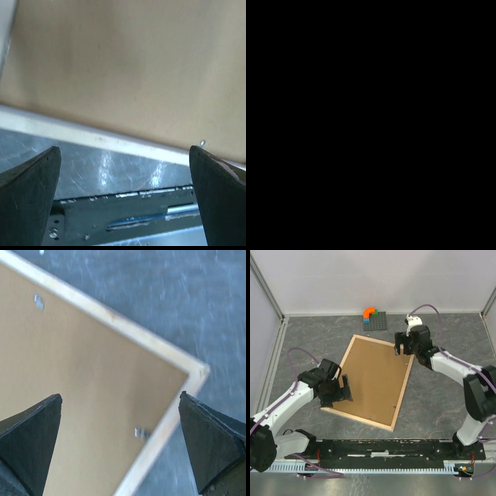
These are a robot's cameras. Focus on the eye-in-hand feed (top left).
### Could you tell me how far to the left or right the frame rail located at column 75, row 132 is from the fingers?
About 0.045 metres left.

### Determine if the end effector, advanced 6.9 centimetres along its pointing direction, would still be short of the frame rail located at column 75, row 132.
no

